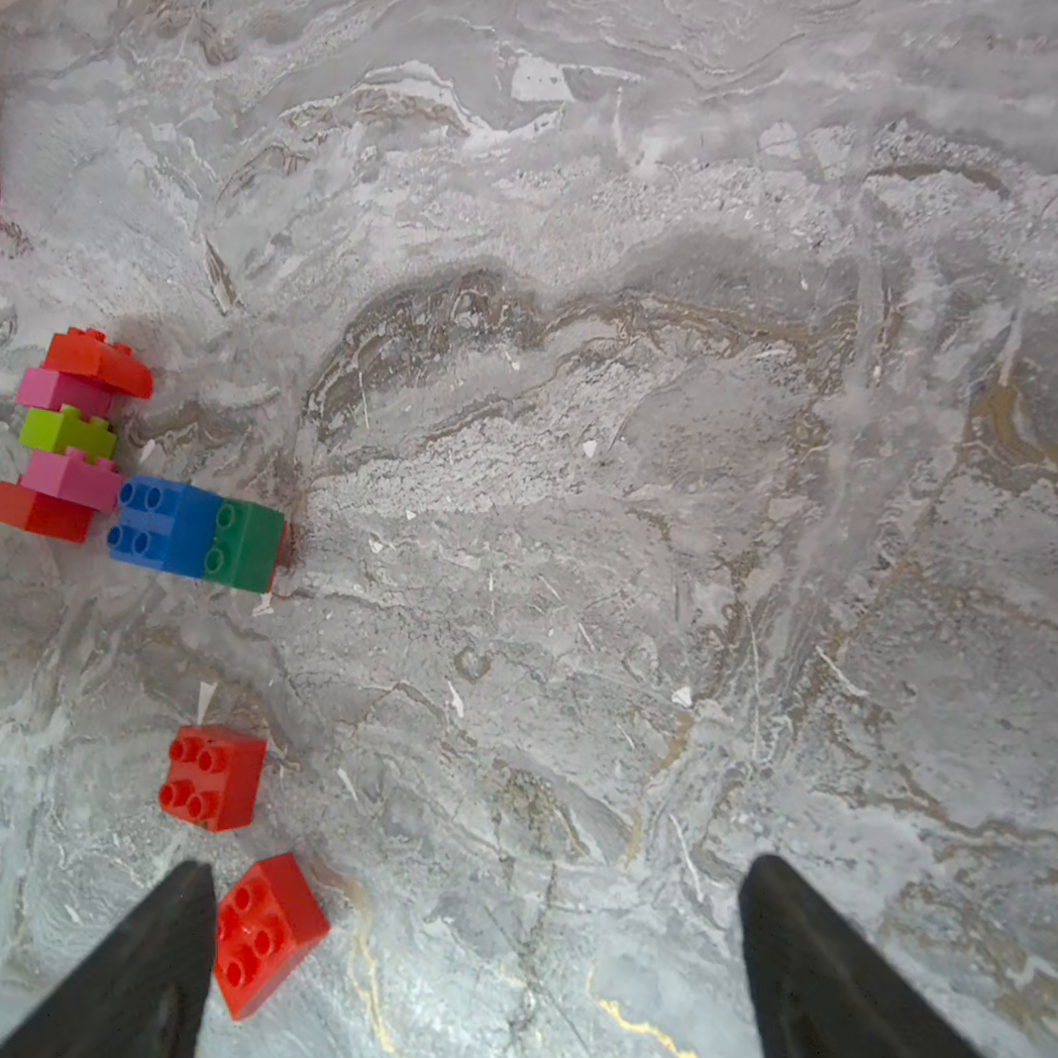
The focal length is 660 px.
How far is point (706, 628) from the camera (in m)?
0.216
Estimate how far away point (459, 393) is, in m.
0.278
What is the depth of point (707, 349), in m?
0.236
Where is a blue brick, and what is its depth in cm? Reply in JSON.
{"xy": [160, 534], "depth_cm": 25.2}
